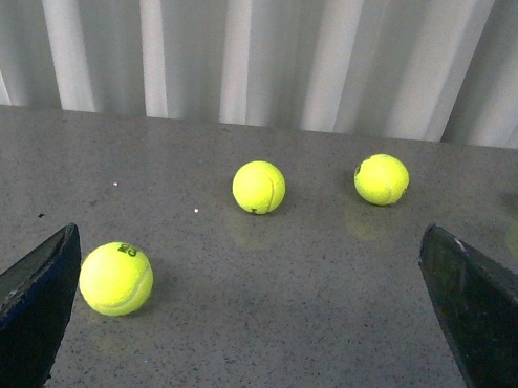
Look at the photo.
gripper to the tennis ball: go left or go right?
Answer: left
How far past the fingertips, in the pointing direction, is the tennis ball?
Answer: approx. 18.5 cm
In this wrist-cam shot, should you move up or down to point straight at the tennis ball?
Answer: down
